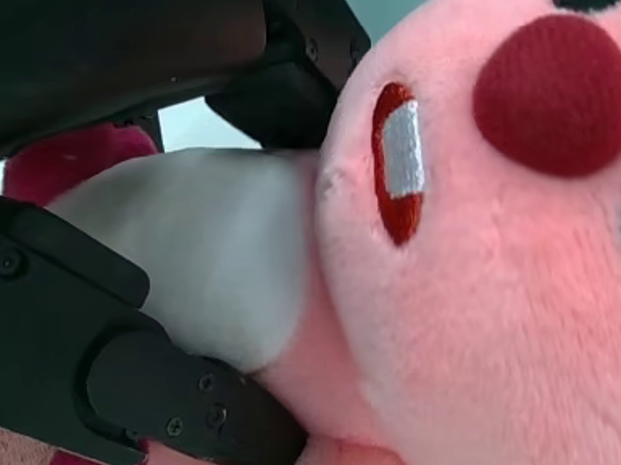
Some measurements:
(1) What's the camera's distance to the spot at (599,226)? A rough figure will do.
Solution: 7 cm
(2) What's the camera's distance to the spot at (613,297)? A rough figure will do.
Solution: 7 cm
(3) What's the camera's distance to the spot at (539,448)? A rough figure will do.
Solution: 7 cm
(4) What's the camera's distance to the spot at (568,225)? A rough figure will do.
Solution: 7 cm
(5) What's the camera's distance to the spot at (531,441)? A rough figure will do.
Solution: 7 cm
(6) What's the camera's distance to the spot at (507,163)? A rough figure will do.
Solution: 8 cm
